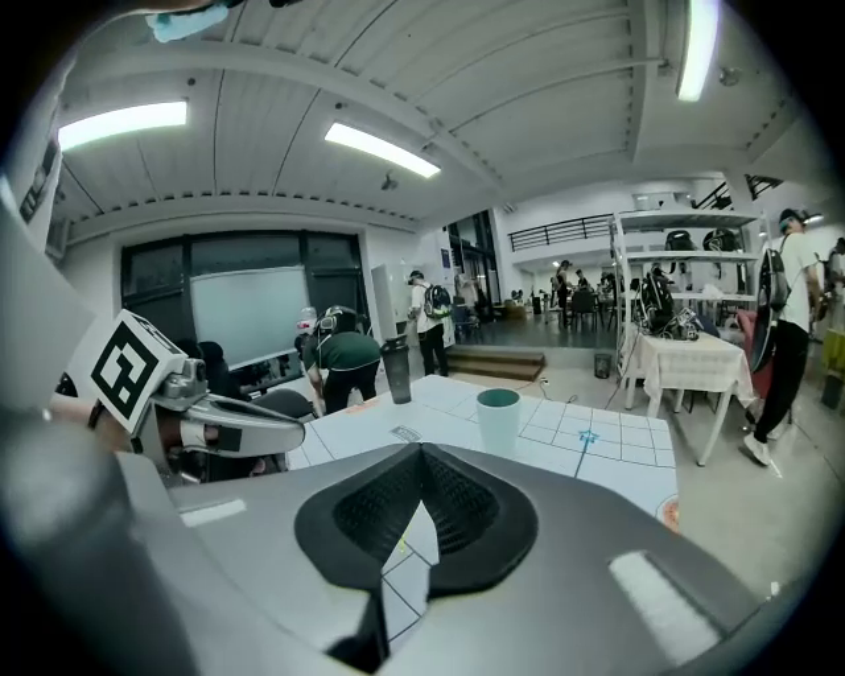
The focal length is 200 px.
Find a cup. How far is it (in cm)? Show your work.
Pixel: (498, 421)
Endpoints: (479, 422), (518, 422)
Apparent size = 518 - 479 = 39 px
Physical size ≈ 6.5 cm
Distance = focal length · physical size / apparent size = 200 · 6.5 / 39 = 33.3 cm
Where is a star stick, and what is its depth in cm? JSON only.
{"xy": [588, 440], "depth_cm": 31.0}
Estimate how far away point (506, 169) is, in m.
2.115
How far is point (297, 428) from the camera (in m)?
0.158
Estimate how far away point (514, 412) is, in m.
0.302
